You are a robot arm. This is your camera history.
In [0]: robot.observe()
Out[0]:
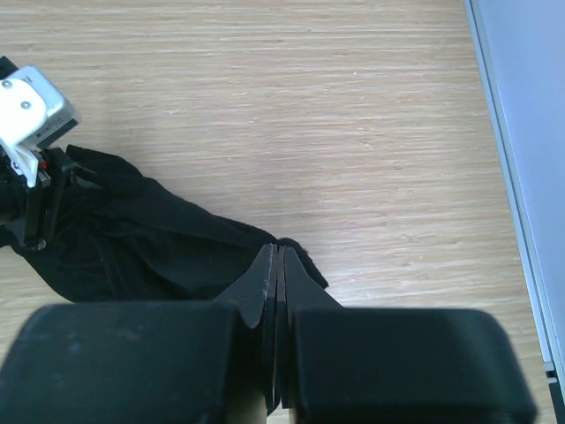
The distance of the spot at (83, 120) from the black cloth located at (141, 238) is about 17.4 cm.
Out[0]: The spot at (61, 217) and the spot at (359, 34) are 44.3 cm apart.
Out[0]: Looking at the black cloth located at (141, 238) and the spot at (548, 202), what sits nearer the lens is the black cloth located at (141, 238).
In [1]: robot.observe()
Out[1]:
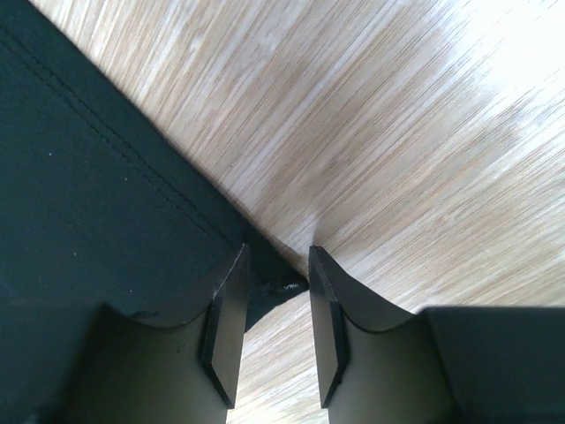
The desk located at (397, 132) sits 12.0 cm from the camera.
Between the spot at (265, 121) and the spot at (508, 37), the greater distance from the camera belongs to the spot at (265, 121).
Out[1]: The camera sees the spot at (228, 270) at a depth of 10.9 cm.
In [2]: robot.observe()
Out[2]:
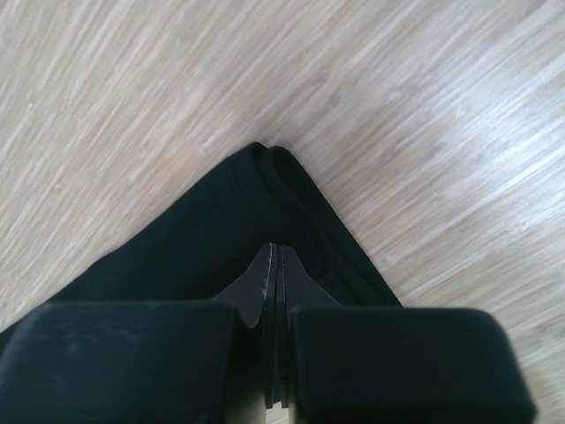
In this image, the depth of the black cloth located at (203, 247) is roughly 21.4 cm.
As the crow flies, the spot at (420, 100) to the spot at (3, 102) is 27.9 cm.
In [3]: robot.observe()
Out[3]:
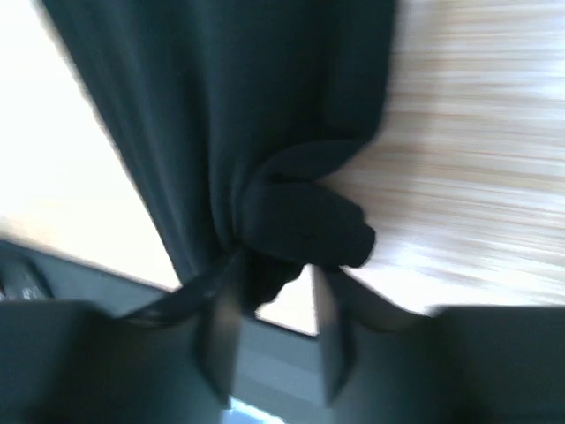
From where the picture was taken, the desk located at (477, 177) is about 11.2 cm away.
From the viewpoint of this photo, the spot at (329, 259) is 13.2 cm away.
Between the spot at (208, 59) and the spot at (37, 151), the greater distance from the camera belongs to the spot at (37, 151).
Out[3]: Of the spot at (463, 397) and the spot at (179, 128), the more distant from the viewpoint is the spot at (179, 128).
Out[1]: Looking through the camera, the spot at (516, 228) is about 12.6 cm away.
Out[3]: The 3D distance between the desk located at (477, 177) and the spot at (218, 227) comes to 10.6 cm.
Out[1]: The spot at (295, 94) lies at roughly 12.2 cm from the camera.
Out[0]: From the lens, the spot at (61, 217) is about 32.0 cm away.
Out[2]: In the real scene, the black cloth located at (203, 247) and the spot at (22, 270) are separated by 18.5 cm, point to point.
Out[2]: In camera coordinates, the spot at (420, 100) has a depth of 16.6 cm.
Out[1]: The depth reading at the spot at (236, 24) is 11.5 cm.
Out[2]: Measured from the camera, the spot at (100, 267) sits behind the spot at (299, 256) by 5.2 cm.
